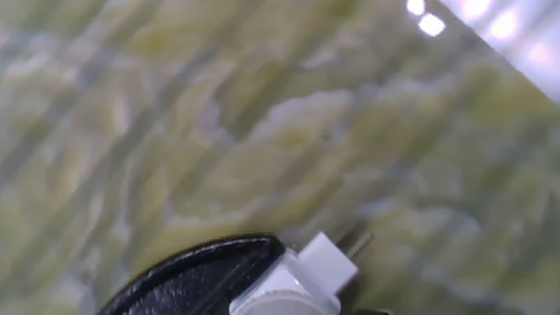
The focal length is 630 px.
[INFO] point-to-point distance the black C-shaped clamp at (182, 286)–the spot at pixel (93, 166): 3.3 inches
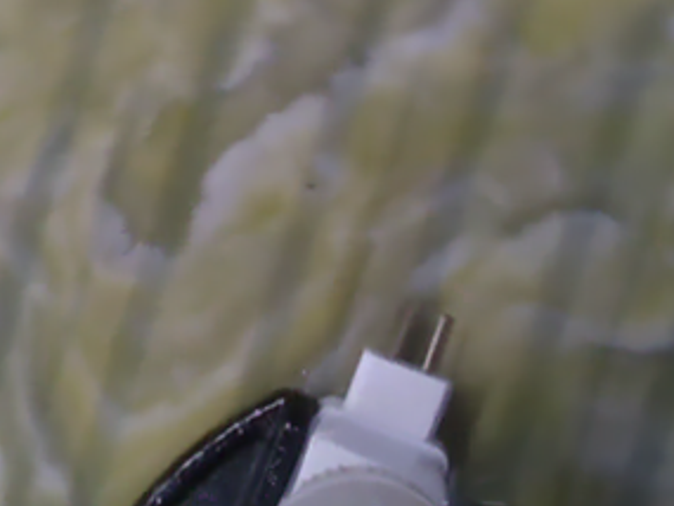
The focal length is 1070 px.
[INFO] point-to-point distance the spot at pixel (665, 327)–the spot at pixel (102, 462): 7.0 inches
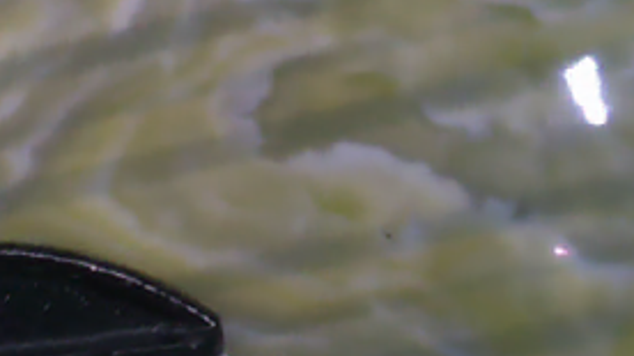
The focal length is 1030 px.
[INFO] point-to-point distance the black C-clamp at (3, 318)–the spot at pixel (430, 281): 5.2 inches
